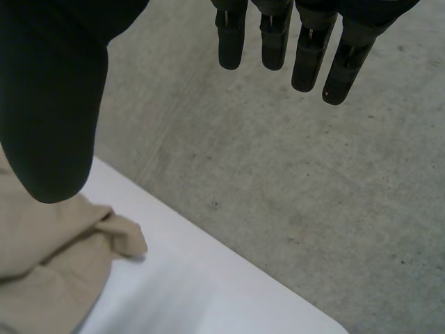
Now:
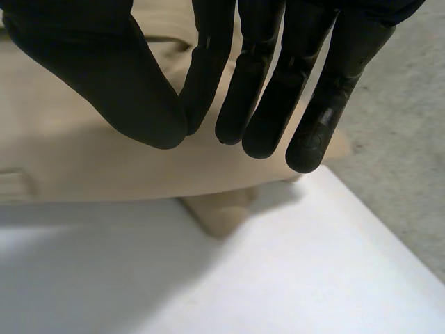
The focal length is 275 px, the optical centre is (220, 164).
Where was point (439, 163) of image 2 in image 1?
[272, 206]
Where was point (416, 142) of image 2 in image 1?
[254, 194]
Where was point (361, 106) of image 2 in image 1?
[209, 172]
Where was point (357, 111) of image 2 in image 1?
[207, 177]
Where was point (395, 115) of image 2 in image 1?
[235, 175]
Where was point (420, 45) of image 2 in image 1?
[236, 123]
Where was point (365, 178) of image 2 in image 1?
[227, 228]
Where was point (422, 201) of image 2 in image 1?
[270, 237]
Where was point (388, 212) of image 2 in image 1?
[250, 252]
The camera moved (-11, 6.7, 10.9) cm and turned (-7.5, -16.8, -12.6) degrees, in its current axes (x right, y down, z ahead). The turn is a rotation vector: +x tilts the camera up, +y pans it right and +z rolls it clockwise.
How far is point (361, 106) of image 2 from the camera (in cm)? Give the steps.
In image 1: (209, 172)
Lens distortion: small
With the camera's turn undone = (209, 172) rotated by (7.5, 16.8, 12.6) degrees = (293, 142)
Shift in x = 293 − 361 = -68 px
Pixels from centre = 293 − 220 = 73 px
Depth = (focal length × move right − pixels from centre × move ahead) / shift = (275 × (-11) − 73 × 10.9) / (-68) = (-3025 − 795.7) / (-68) = -3820.7 / (-68) = 56.2 cm
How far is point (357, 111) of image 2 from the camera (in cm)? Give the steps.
In image 1: (207, 177)
Lens distortion: small
With the camera's turn undone = (207, 177) rotated by (7.5, 16.8, 12.6) degrees = (290, 147)
Shift in x = 290 − 357 = -67 px
Pixels from centre = 290 − 220 = 70 px
Depth = (focal length × move right − pixels from centre × move ahead) / shift = (275 × (-11) − 70 × 10.9) / (-67) = (-3025 − 763) / (-67) = -3788 / (-67) = 56.5 cm
